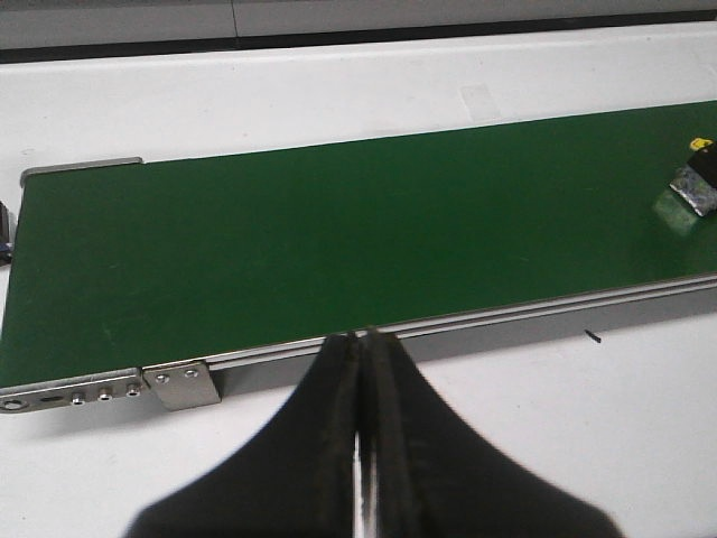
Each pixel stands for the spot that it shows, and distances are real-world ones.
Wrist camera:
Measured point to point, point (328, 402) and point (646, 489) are 34.5cm apart.
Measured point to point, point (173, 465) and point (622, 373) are 30.7cm apart.
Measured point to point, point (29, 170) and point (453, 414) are 38.3cm apart.
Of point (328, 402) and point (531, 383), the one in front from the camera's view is point (328, 402).
